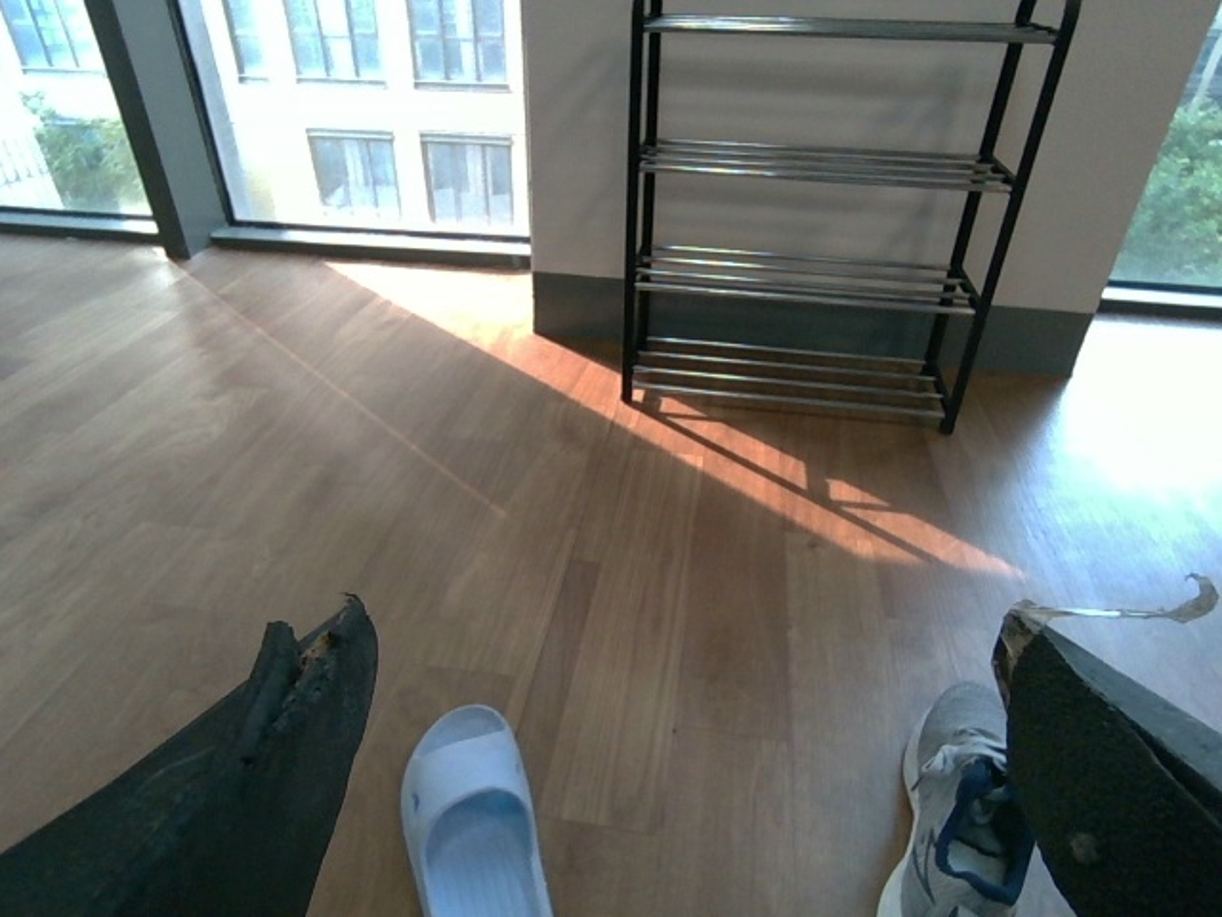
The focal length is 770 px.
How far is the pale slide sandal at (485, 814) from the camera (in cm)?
57.5
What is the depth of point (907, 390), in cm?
121.1
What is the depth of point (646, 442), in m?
1.053
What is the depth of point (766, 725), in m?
0.688
